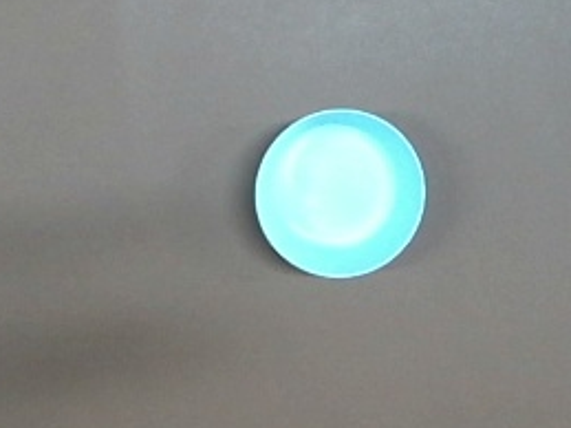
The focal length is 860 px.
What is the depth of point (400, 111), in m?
0.635
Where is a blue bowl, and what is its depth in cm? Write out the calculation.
Location: (338, 186)
Endpoints: (256, 194), (424, 194)
Apparent size = 424 - 256 = 168 px
Real size ≈ 12.2 cm
Distance = focal length · real size / apparent size = 860 · 12.2 / 168 = 62.5 cm
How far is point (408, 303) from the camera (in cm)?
65.7
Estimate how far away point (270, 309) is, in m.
0.657
